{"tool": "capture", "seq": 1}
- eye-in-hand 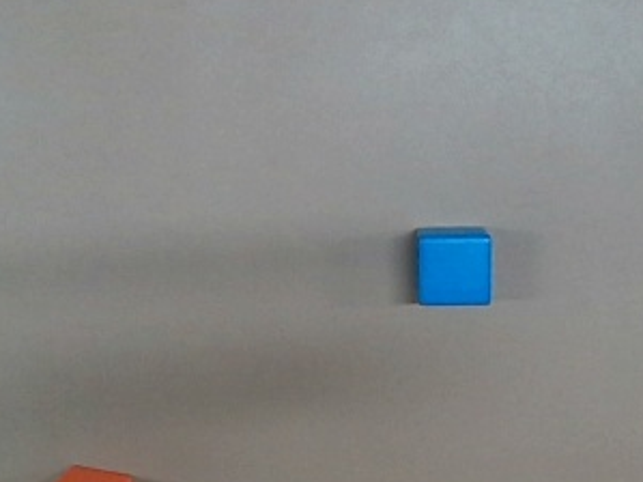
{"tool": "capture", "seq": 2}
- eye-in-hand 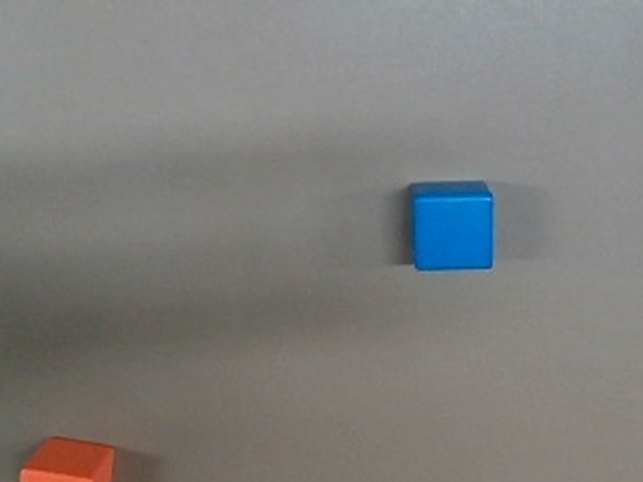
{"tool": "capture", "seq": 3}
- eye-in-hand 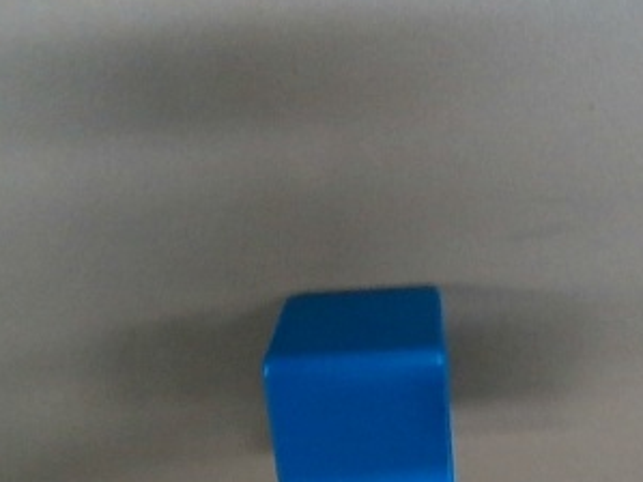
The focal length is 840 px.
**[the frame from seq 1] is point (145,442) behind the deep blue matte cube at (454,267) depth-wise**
Yes

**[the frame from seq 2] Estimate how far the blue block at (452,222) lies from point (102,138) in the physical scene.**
It comes to 241 mm.

